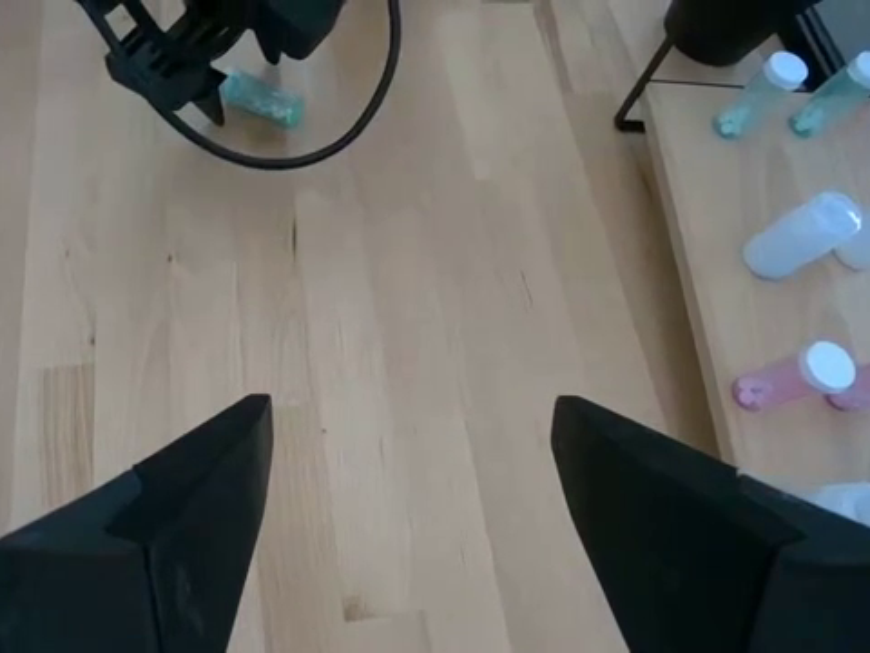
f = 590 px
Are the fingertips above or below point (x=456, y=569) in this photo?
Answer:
Above.
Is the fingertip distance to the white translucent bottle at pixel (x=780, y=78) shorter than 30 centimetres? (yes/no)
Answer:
No.
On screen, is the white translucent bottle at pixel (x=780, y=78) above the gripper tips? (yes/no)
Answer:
Yes.
